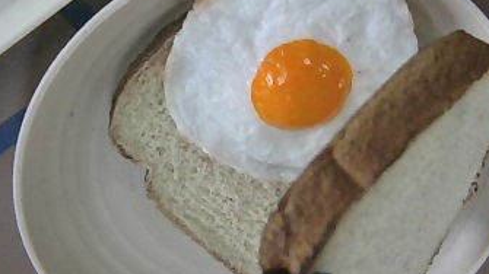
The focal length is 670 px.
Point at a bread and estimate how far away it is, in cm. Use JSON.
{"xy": [368, 214], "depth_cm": 15.9}
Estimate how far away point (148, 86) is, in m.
0.245
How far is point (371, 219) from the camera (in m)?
0.161
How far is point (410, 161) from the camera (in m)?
0.163
